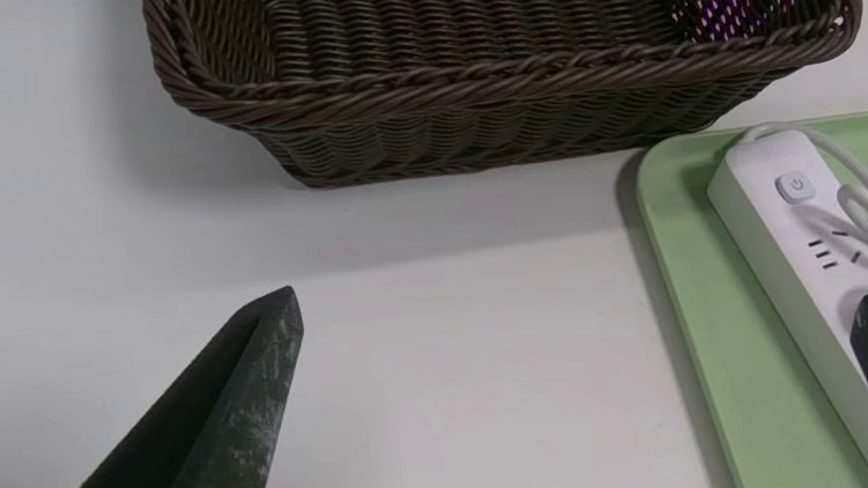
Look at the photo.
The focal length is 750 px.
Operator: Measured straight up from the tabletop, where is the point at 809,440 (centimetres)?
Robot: 0.0 centimeters.
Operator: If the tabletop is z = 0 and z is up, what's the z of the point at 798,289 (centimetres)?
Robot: 2.7 centimeters.
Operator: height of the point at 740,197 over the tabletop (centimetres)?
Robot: 2.7 centimeters.
